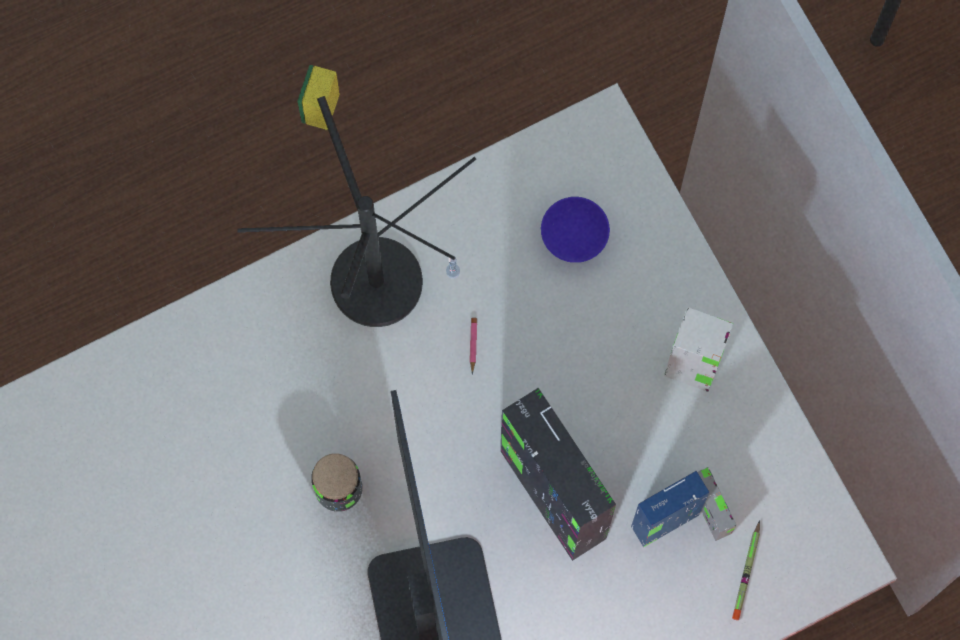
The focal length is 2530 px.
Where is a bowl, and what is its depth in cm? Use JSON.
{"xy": [575, 229], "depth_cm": 379.2}
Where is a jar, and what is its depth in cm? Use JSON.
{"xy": [337, 482], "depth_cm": 359.6}
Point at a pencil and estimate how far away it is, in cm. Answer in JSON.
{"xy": [473, 343], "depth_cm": 374.2}
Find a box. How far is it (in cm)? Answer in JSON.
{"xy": [716, 508], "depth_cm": 361.6}
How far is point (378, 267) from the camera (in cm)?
366.2
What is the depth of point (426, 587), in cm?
337.7
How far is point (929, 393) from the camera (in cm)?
377.0
